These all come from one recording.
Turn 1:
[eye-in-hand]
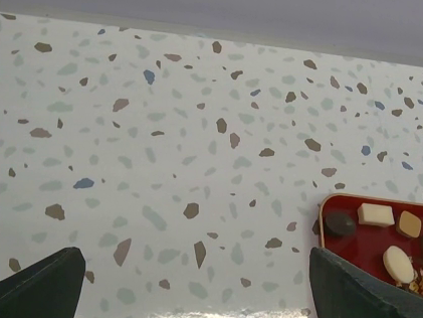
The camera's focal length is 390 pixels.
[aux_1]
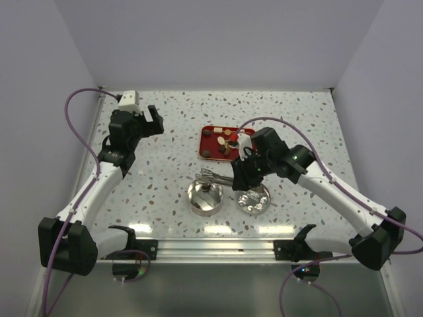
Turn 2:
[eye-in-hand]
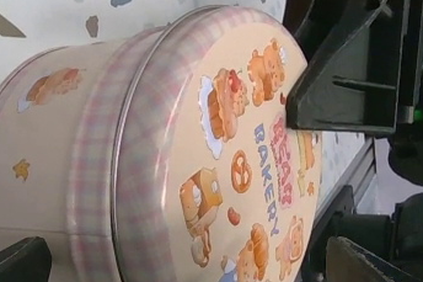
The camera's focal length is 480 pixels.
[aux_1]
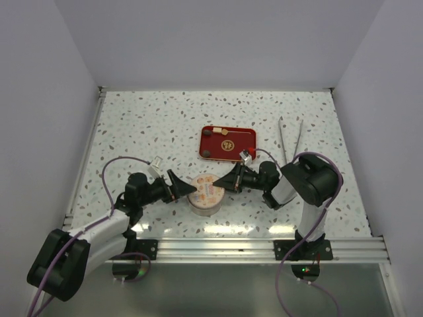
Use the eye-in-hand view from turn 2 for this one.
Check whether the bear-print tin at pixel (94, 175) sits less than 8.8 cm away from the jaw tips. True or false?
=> true
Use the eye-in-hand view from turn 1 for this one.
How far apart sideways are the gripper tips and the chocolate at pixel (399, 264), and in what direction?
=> right: 20 cm
